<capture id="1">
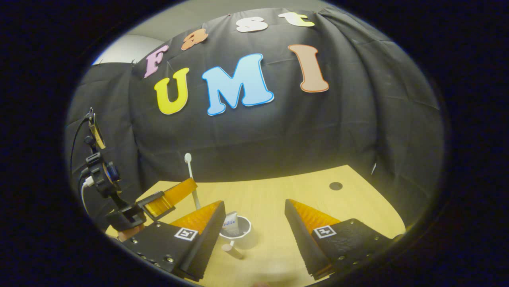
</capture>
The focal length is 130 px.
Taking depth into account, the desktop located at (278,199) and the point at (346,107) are 0.579 m apart.
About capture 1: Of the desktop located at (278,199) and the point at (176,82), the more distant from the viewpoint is the point at (176,82).
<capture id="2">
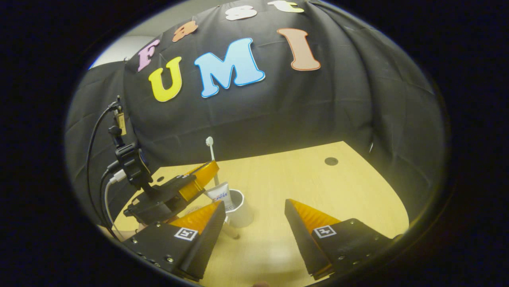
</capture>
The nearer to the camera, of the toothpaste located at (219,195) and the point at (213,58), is the toothpaste located at (219,195).
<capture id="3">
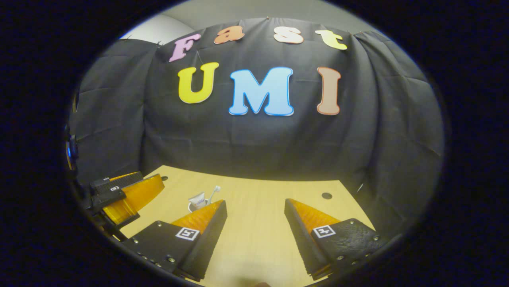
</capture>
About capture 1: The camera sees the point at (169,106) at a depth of 0.615 m.
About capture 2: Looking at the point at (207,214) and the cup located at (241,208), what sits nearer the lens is the point at (207,214).
